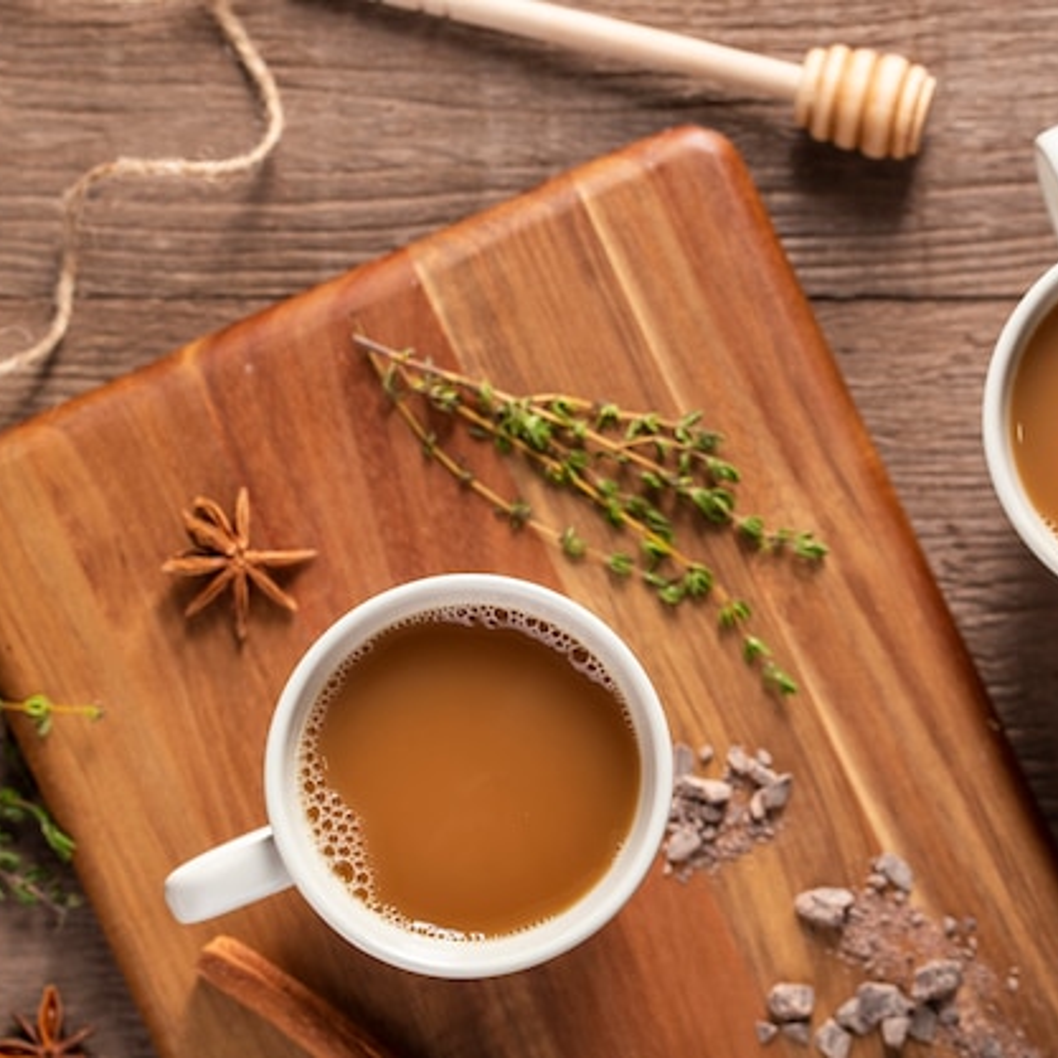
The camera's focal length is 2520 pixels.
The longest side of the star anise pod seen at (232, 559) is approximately 3.1cm.
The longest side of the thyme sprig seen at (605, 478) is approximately 11.5cm.
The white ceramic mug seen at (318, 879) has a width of 7.9cm.
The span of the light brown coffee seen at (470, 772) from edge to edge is 7.0cm.
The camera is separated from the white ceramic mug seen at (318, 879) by 51.2cm.
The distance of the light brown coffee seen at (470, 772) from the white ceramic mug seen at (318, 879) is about 3.8cm.
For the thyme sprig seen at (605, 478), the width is 3.6cm.
